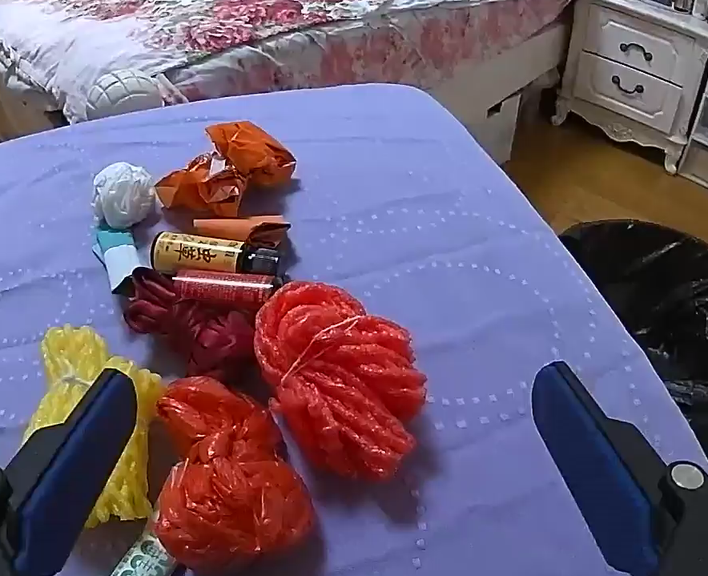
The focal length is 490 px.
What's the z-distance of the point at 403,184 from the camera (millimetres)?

approximately 314 millimetres

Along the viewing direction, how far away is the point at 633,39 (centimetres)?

approximately 132.0 centimetres

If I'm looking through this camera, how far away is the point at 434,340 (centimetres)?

approximately 22.7 centimetres

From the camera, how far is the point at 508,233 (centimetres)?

approximately 27.8 centimetres

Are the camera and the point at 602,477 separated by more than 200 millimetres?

no

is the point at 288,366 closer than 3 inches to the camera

no

